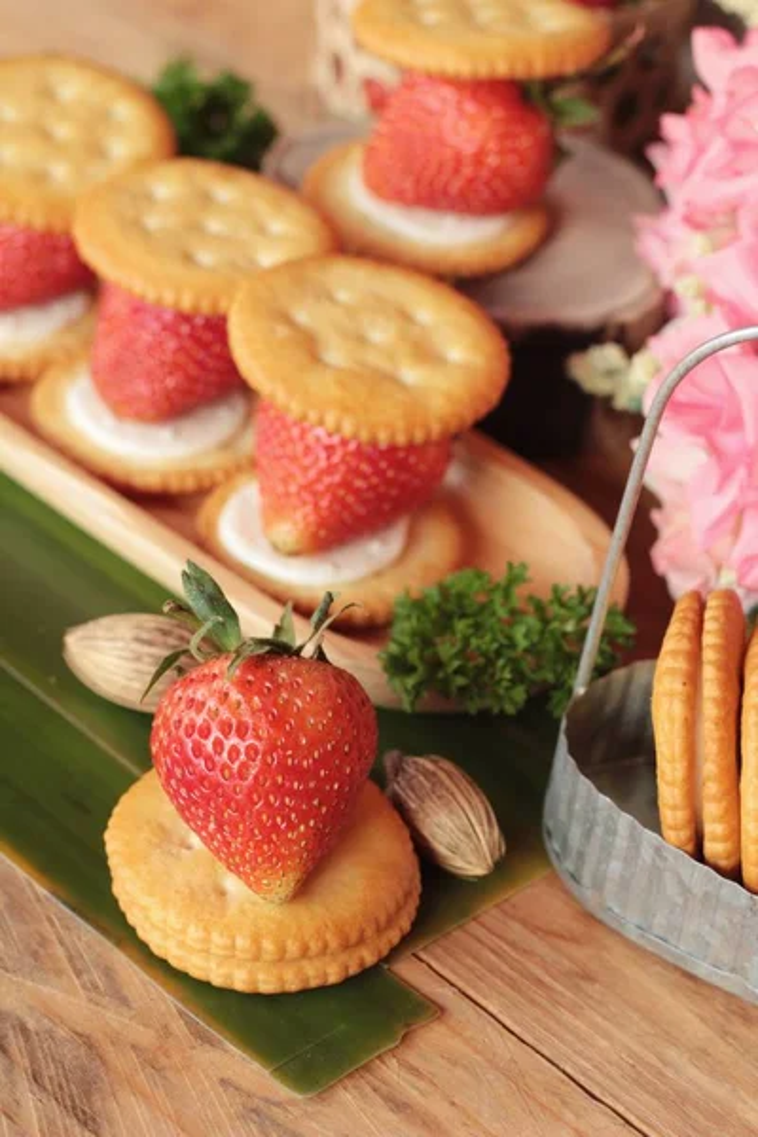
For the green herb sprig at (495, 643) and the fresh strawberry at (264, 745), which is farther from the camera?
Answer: The green herb sprig is the more distant one.
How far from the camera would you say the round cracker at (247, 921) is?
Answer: Close to 41.5 cm.
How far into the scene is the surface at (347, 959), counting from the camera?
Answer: 42.0 cm, roughly.
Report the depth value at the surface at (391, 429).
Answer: Its depth is about 46.2 cm.
